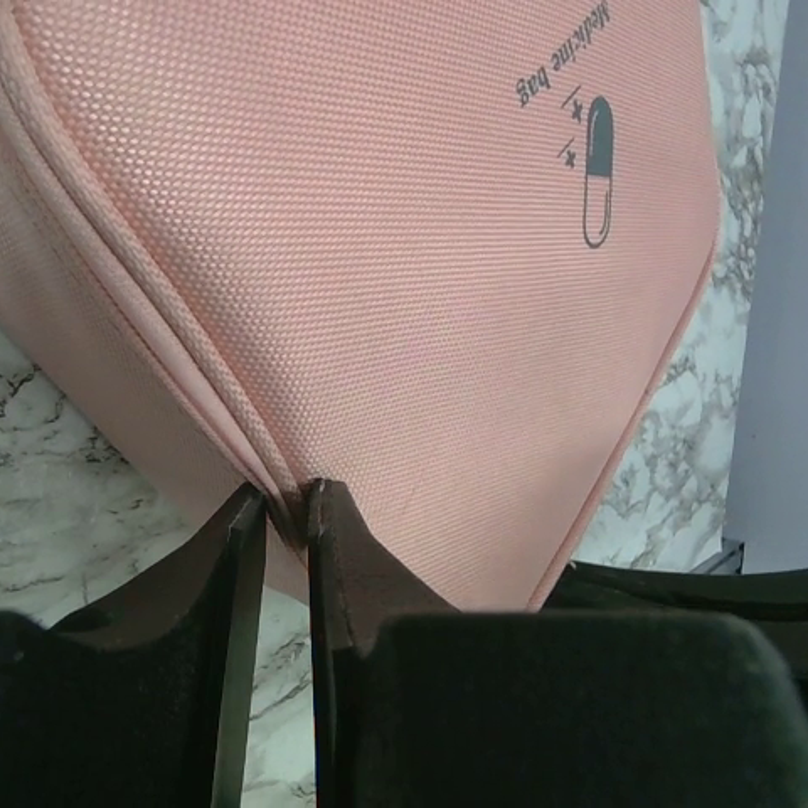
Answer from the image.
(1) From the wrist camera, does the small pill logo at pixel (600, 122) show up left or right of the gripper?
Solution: Easy: right.
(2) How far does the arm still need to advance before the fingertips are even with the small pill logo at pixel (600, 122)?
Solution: Approximately 0.112 m.
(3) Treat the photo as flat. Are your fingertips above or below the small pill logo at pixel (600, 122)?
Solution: In the photo, the fingertips are below the small pill logo at pixel (600, 122).
